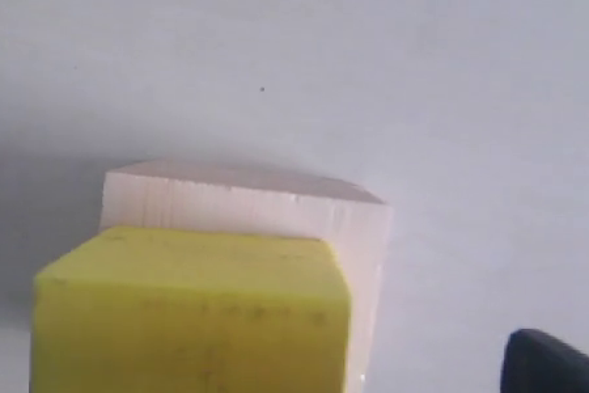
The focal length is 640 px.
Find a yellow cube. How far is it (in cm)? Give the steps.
Position in the image: (190, 349)
Edge pixels: (31, 383), (342, 391)
Size in the image = √((342 - 31)² + (391 - 383)²) = 311 px
Physical size ≈ 6.0 cm
Depth = focal length · physical size / size in the image = 640 · 6.0 / 311 = 12.3 cm
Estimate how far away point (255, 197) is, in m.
0.18
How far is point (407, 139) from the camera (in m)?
0.25
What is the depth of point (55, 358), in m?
0.12
